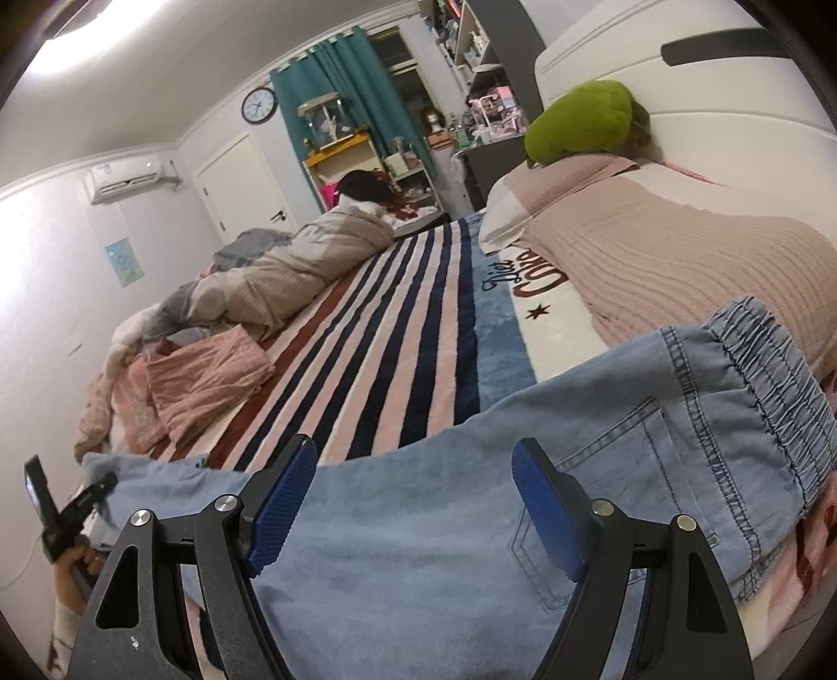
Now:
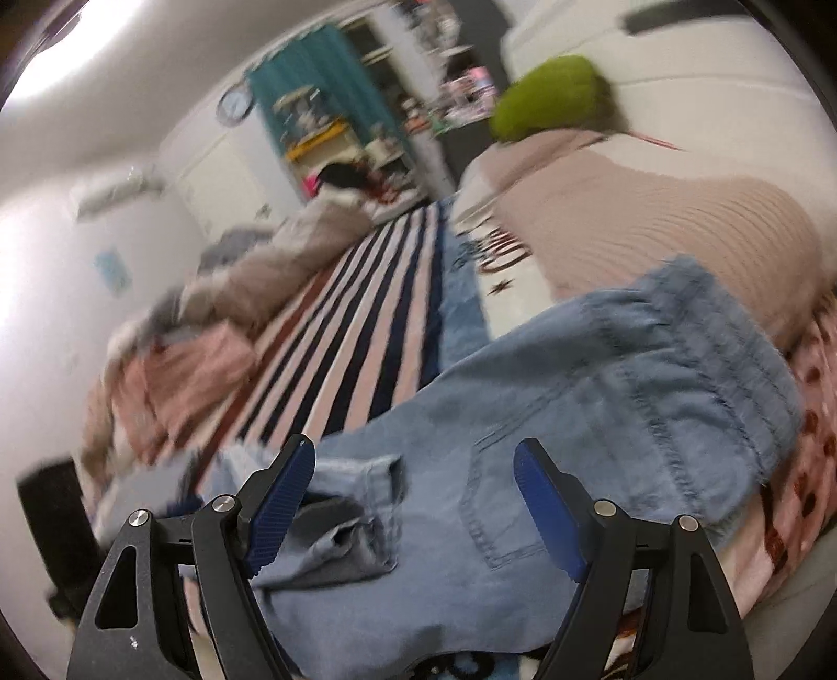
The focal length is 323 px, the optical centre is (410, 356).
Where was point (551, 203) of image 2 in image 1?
[590, 229]
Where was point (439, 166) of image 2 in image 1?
[460, 183]
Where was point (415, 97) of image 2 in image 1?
[439, 112]
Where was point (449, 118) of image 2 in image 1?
[475, 135]
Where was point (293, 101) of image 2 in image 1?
[317, 106]
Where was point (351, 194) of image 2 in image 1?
[370, 205]
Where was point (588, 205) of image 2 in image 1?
[629, 234]
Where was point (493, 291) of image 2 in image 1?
[530, 315]
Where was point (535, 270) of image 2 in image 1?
[573, 297]
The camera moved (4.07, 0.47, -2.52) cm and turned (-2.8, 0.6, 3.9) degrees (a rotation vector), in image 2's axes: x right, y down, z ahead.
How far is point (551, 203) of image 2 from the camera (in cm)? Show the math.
Match in image 1: (590, 229)
Lens distortion: too large to triangulate
Estimated depth ≈ 46.0 cm
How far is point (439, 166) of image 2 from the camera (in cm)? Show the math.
Match in image 1: (460, 183)
Lens distortion: too large to triangulate
Estimated depth ≈ 258.0 cm
